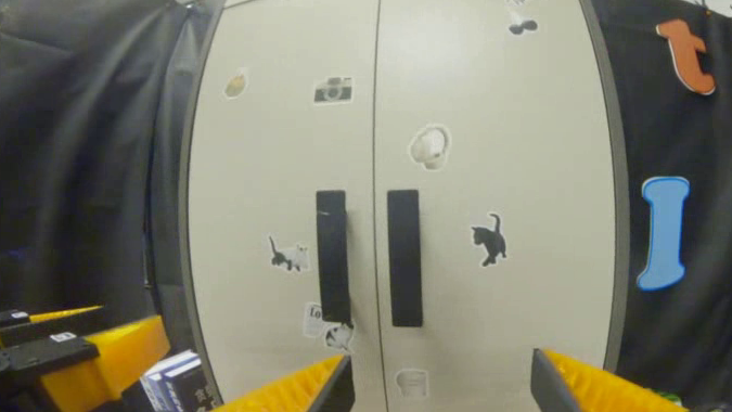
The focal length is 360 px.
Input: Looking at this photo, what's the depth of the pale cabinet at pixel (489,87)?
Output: Approximately 32.2 centimeters.
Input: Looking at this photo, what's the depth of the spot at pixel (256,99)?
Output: Approximately 38.5 centimeters.
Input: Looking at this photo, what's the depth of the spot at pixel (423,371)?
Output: Approximately 33.3 centimeters.
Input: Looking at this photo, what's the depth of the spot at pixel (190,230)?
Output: Approximately 39.2 centimeters.
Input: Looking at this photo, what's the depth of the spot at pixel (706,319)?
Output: Approximately 49.3 centimeters.
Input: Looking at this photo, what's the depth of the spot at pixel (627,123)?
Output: Approximately 57.9 centimeters.
